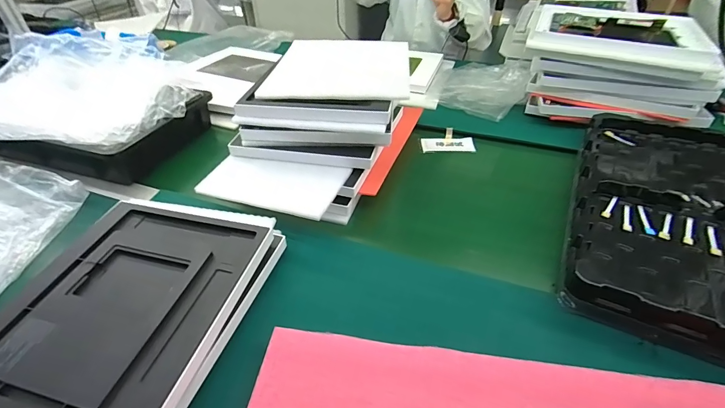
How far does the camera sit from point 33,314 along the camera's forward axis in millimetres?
401

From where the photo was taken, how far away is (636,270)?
489 mm

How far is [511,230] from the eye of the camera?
2.628ft

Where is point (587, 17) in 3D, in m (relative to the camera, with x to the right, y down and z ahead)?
(0.501, -0.417, 0.872)

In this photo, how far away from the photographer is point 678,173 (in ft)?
2.062

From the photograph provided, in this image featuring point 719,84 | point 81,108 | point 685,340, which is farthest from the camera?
point 81,108

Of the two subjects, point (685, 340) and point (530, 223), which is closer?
point (685, 340)

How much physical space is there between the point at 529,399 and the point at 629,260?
0.251 metres

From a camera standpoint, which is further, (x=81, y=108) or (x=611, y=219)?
(x=81, y=108)

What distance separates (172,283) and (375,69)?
1.565 feet

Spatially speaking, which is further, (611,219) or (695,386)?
(611,219)

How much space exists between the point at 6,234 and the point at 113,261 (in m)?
0.244

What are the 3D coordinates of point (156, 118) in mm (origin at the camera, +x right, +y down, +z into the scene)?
(-394, -163, 703)

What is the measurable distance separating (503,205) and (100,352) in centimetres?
75.6

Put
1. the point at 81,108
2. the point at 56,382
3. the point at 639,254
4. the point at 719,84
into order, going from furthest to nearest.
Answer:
the point at 81,108 → the point at 719,84 → the point at 639,254 → the point at 56,382

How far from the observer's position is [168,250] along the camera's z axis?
478mm

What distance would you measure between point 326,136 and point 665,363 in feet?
1.713

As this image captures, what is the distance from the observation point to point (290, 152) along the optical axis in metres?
0.627

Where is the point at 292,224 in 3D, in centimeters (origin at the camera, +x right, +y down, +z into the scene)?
(-11.6, 3.4, 61.3)

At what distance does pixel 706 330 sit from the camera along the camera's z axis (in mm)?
413

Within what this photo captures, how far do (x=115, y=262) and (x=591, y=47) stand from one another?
90.2cm

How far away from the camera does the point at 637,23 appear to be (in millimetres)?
881

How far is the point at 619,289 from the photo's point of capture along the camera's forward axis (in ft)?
1.420
